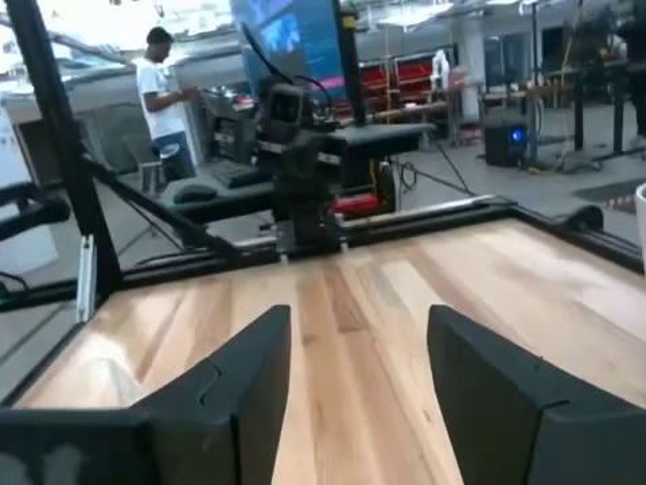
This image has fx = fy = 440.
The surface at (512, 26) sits 484 centimetres from the camera.
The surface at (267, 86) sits 58 centimetres from the camera.
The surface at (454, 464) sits 33 centimetres from the camera.
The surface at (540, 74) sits 467 centimetres from the camera.
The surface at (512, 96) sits 494 centimetres from the camera.
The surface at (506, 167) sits 472 centimetres from the camera.
